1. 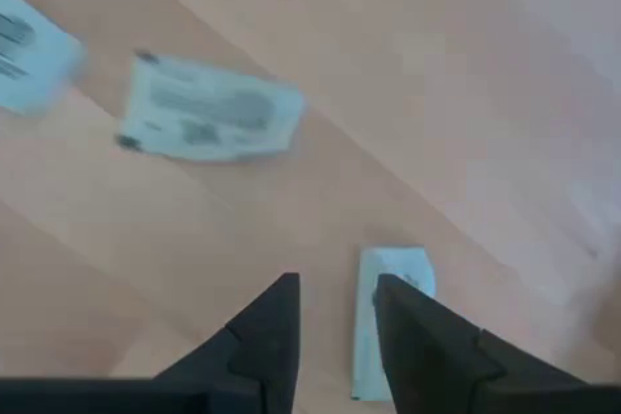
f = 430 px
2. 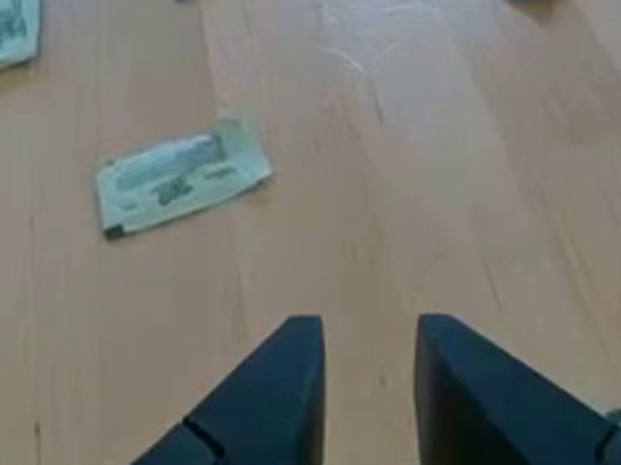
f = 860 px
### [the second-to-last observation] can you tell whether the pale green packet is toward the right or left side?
left

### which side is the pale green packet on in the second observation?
left

